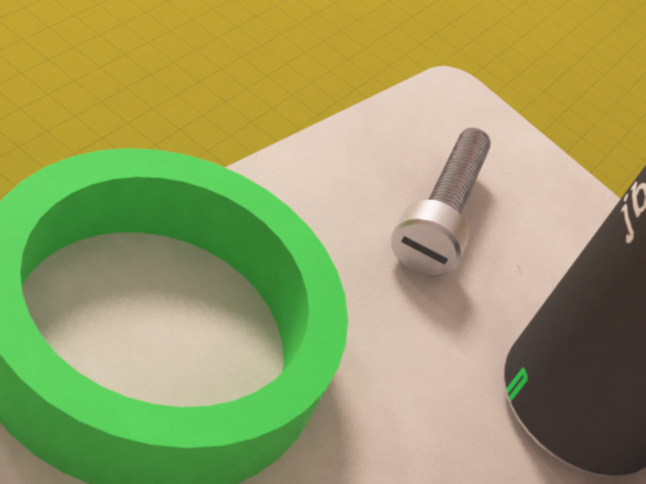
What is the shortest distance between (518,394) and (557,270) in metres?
0.070

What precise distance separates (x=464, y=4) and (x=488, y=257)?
0.480 ft

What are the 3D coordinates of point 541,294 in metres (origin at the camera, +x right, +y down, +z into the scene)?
(0.072, 0.017, 0.369)

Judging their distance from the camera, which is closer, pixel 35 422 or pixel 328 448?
pixel 35 422

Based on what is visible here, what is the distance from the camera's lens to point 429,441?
1.030ft

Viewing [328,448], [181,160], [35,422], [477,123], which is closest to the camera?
[35,422]

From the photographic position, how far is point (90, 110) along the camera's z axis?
359 millimetres

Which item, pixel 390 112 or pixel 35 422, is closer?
pixel 35 422

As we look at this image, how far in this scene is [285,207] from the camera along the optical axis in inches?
12.71

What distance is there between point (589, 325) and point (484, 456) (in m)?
0.052

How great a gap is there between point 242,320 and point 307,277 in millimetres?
27

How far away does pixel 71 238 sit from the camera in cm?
31.8

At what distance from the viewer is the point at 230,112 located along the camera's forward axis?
38.0cm

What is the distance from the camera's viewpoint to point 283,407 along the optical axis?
0.276 m

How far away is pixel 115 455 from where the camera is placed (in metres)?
0.262

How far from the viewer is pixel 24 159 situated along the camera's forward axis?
336mm

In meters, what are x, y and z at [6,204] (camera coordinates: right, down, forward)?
(-0.083, -0.010, 0.291)
